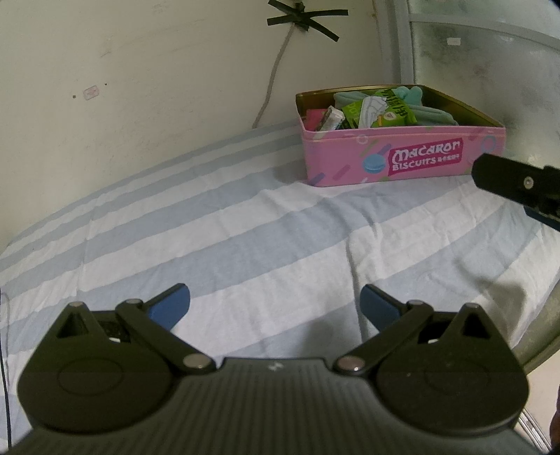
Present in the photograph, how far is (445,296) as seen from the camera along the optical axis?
0.17 metres

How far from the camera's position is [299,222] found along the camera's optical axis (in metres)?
0.26

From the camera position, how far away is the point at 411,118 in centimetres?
31.0

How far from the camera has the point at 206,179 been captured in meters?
0.39

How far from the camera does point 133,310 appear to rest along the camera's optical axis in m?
0.08

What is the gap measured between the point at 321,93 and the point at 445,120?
27.3cm

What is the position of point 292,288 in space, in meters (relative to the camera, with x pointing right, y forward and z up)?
(0.015, 0.208, -0.050)

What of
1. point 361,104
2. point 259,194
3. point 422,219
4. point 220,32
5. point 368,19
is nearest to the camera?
point 422,219

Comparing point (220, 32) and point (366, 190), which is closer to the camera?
point (366, 190)

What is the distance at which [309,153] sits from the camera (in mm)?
287

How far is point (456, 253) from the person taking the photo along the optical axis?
0.660 feet

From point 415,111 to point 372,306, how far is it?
1.149 feet

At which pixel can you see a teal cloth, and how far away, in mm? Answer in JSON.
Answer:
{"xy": [431, 112], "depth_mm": 329}

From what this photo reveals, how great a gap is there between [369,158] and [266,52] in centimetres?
40.3

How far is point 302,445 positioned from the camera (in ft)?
0.12

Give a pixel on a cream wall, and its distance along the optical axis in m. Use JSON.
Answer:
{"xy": [140, 87], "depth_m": 0.437}

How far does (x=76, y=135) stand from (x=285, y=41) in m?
0.52

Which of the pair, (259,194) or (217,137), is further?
(217,137)

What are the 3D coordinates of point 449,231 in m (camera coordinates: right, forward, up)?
(0.178, 0.222, -0.005)
